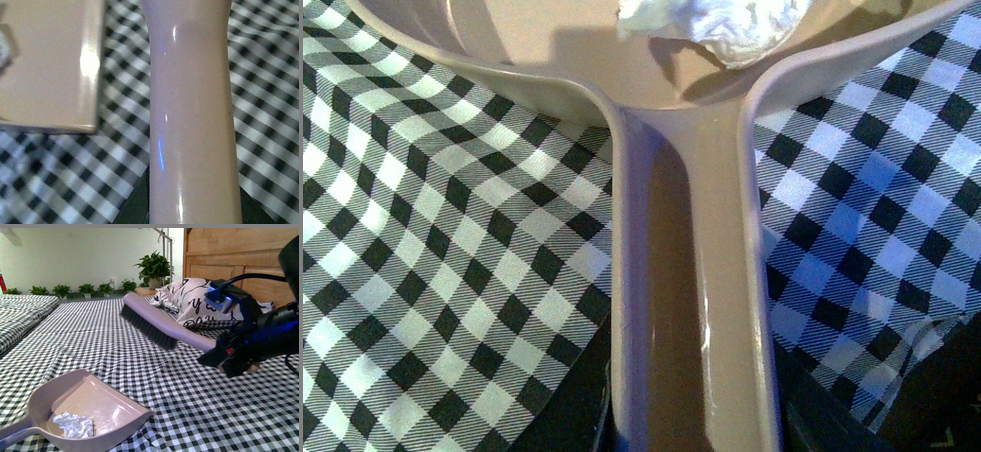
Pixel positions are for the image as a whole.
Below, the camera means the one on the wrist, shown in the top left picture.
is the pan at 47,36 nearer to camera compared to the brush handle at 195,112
No
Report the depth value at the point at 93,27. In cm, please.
About 28.9 cm
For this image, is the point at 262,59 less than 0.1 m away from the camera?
No
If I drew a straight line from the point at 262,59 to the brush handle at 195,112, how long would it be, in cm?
About 22.4 cm
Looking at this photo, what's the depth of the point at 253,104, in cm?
About 25.0 cm
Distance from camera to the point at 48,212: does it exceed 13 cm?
Yes
